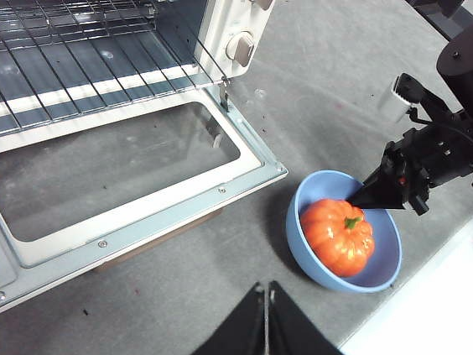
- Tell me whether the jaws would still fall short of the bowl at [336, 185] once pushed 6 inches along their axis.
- Yes.
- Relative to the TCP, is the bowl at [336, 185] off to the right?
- Yes.
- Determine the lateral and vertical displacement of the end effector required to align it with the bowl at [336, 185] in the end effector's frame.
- Right by 3.2 inches, then down by 2.7 inches.
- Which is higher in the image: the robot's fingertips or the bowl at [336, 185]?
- The bowl at [336, 185].
